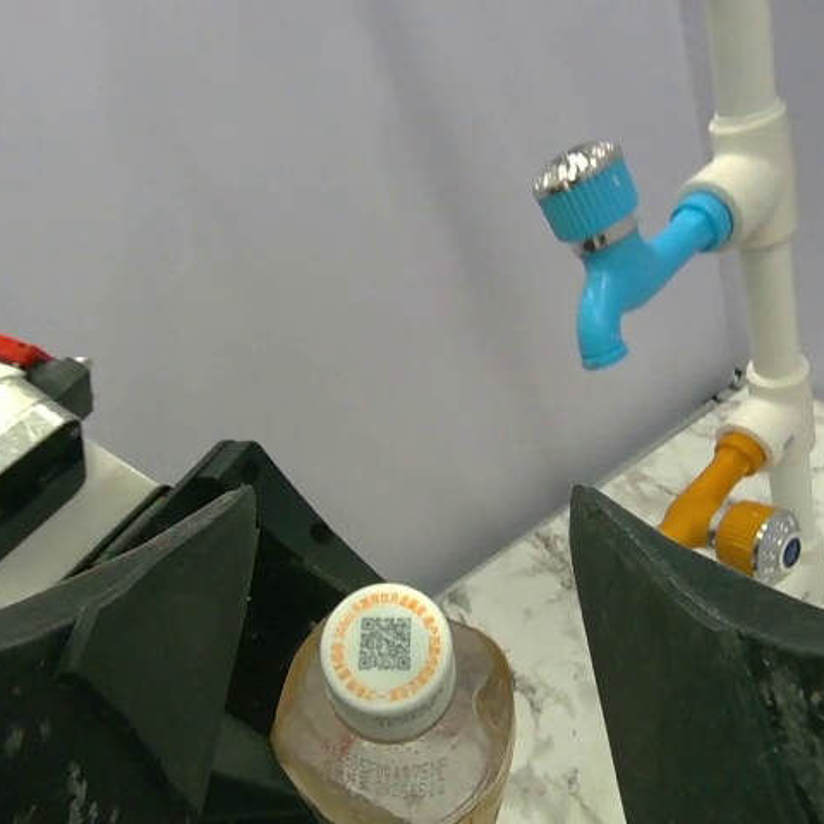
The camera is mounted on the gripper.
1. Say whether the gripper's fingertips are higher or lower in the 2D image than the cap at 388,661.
higher
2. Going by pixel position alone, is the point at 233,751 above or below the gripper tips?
below
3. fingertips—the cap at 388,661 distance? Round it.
0.03 metres
